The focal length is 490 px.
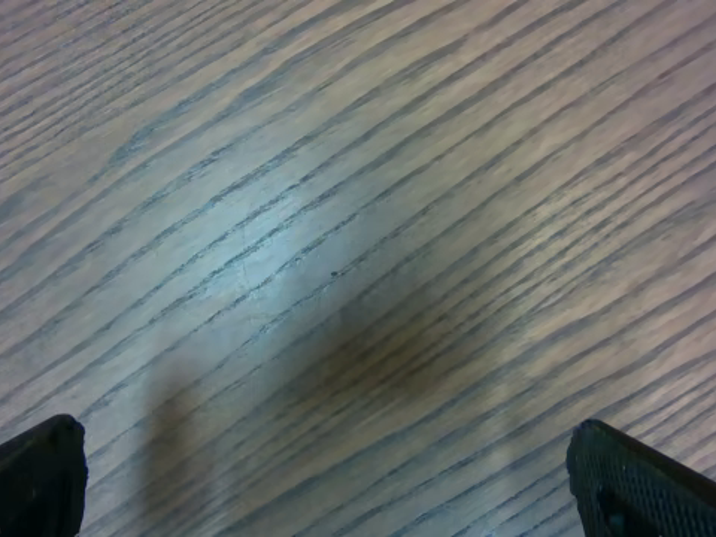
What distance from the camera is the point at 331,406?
147mm

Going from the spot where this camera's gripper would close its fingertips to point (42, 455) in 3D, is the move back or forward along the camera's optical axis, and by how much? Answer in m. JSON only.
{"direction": "back", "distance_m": 0.017}

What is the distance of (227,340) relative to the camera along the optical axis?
147mm

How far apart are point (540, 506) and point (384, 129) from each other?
0.416ft

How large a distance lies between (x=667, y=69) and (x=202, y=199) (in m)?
0.159

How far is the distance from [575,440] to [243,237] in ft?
0.341

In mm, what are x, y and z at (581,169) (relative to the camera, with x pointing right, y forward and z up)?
(72, 159, 32)

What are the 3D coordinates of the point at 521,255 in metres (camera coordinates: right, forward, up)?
(0.052, 0.155, 0.004)

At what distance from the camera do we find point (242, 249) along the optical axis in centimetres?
14.9

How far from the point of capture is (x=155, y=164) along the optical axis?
0.149m

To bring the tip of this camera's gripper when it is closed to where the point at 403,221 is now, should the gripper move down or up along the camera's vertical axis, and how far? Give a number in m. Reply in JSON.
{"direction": "up", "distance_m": 0.049}

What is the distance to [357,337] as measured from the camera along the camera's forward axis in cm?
15.0

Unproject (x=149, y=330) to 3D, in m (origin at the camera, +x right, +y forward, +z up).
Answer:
(-0.064, 0.145, -0.019)

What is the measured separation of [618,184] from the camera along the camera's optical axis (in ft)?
0.523

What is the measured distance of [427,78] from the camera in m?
0.158

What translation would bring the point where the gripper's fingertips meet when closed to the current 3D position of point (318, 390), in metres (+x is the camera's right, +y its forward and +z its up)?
(-0.008, 0.053, -0.003)

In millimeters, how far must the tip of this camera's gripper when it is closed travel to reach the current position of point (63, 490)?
50

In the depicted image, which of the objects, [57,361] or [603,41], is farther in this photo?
[603,41]

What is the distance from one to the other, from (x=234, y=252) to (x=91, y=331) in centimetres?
5.0

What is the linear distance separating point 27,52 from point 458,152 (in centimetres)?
14.2

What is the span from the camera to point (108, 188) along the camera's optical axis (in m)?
0.148

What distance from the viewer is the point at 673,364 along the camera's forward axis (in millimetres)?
156
